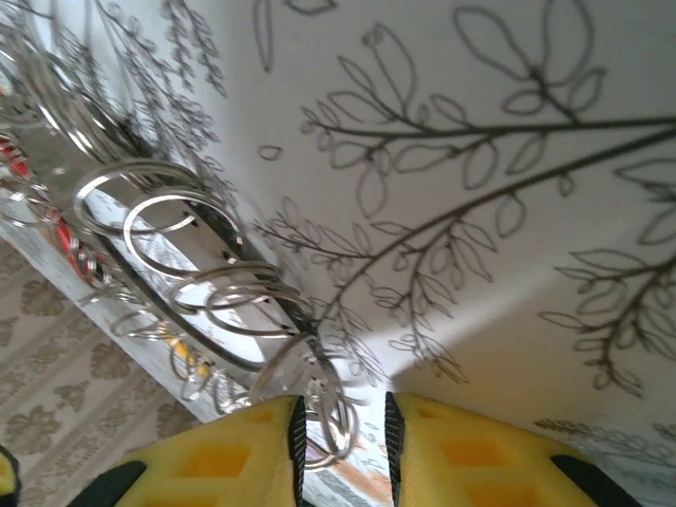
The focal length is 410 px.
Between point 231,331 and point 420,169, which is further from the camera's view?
point 231,331

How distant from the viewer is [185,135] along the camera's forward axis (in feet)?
0.241

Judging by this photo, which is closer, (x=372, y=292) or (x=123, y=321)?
(x=372, y=292)

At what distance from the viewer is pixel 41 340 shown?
62.0 cm

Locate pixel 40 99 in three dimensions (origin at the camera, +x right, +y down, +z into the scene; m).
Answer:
(-0.066, -0.034, 0.089)

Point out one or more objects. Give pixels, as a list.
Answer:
- small split ring [322, 417]

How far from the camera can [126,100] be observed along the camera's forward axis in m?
0.078

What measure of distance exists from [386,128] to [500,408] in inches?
2.07

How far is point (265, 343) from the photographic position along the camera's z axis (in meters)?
0.114

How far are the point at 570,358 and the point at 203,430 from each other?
0.060 meters

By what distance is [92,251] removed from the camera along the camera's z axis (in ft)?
0.599

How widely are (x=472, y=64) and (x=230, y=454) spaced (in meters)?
0.068

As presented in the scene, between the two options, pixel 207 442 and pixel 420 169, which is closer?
pixel 420 169

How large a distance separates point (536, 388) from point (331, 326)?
43mm

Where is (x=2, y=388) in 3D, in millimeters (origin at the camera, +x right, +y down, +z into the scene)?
(-487, 194, 586)

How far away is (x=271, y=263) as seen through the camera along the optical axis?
87 mm

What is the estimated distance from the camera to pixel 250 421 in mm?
75

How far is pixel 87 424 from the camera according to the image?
0.617 meters
